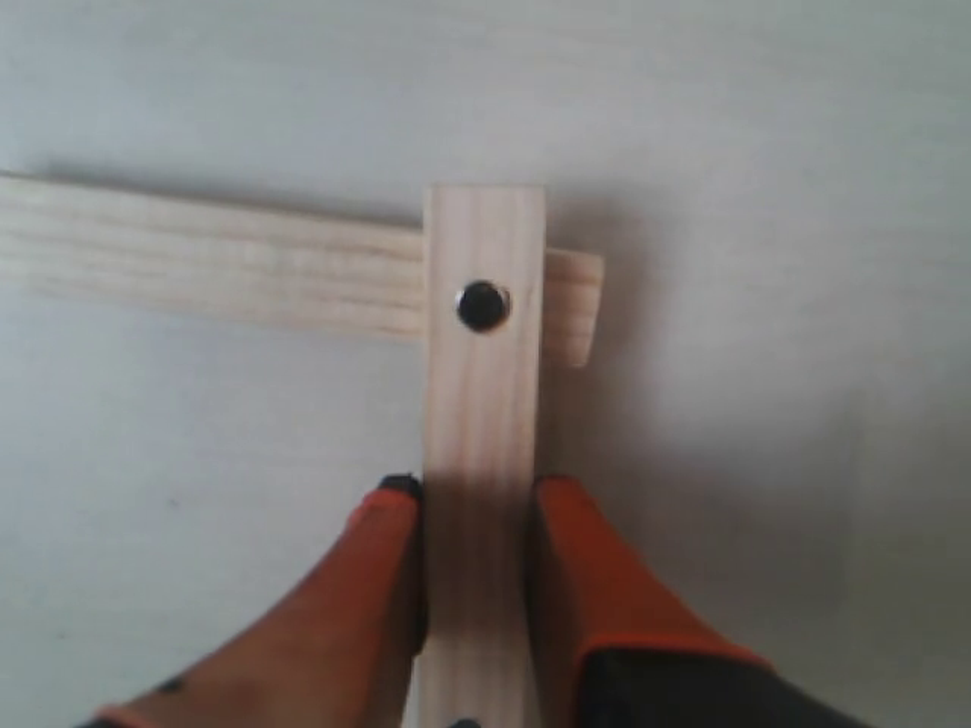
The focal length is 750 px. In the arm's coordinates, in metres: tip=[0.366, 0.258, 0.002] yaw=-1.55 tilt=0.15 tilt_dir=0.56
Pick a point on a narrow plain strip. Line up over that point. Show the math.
Narrow plain strip: pixel (214, 258)
Going straight down, the gripper lands at: (480, 531)
Error right in the picture ≈ -0.044 m
Error up in the picture ≈ 0.042 m
Picture right, in the arm's axes = (cos(yaw), sin(yaw)) = (cos(-1.55), sin(-1.55)) = (0.021, -1.000)
Picture up, in the arm's axes = (-sin(yaw), cos(yaw)) = (1.000, 0.021)
Move = error right × picture right + error up × picture up = -0.044 × (0.021, -1.000) + 0.042 × (1.000, 0.021) = (0.041, 0.045) m
Target = tip + move = (0.366, 0.258) + (0.041, 0.045) = (0.407, 0.303) m
Distance to move = √(0.041² + 0.045²) = 0.061 m
Lined up before moving (within 0.02 m)? 0.061 ≥ 0.02, so no
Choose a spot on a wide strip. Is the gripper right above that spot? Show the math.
Wide strip: pixel (483, 395)
Going straight down, the gripper lands at: (480, 531)
Error right in the picture ≈ 0.001 m
Error up in the picture ≈ 0.026 m
Picture right, in the arm's axes = (cos(yaw), sin(yaw)) = (cos(-1.55), sin(-1.55)) = (0.021, -1.000)
Picture up, in the arm's axes = (-sin(yaw), cos(yaw)) = (1.000, 0.021)
Move = error right × picture right + error up × picture up = 0.001 × (0.021, -1.000) + 0.026 × (1.000, 0.021) = (0.026, 0.000) m
Target = tip + move = (0.366, 0.258) + (0.026, 0.000) = (0.392, 0.258) m
Distance to move = √(0.026² + 0.000²) = 0.026 m
Lined up (within 0.02 m)? 0.026 ≥ 0.02, so no
